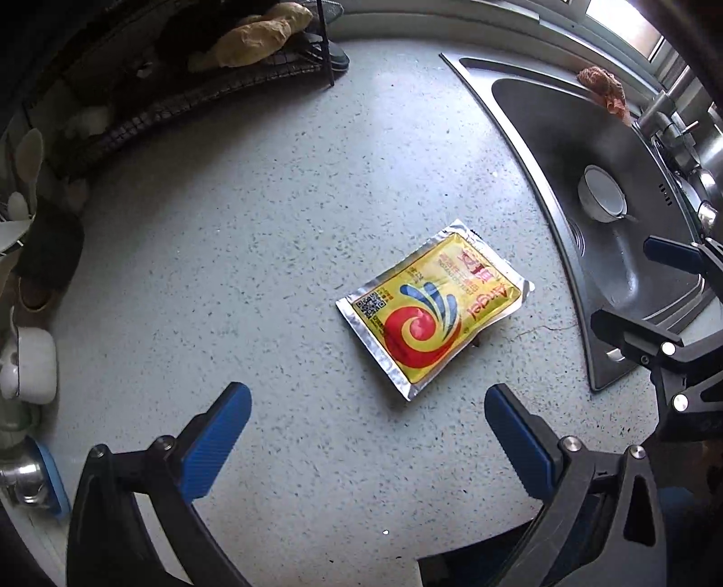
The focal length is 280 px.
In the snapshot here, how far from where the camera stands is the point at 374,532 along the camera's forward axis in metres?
0.129

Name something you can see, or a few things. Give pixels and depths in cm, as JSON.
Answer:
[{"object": "yellow foil packet", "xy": [434, 312], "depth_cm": 14.9}, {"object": "speckled countertop", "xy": [253, 253], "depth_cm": 17.4}]

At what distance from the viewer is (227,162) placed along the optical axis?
196 millimetres

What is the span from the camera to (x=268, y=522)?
12.9cm

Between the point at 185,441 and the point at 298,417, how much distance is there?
3.57 inches

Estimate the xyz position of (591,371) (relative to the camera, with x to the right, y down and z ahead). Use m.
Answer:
(0.166, 0.052, 0.148)

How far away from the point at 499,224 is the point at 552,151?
1.346ft

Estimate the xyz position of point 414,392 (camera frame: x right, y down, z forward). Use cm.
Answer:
(2.4, 4.7, 13.5)

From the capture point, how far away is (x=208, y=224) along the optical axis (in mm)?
180

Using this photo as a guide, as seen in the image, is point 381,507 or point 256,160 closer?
point 381,507

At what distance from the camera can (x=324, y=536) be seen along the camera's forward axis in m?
0.128

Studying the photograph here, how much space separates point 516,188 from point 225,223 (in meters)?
0.231

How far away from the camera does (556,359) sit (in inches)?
6.13

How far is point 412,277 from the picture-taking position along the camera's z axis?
0.529ft

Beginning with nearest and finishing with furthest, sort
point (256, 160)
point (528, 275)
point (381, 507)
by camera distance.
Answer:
point (381, 507) → point (528, 275) → point (256, 160)

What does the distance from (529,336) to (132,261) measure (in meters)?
0.319

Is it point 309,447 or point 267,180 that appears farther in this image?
point 267,180

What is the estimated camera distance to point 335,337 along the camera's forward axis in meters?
0.161
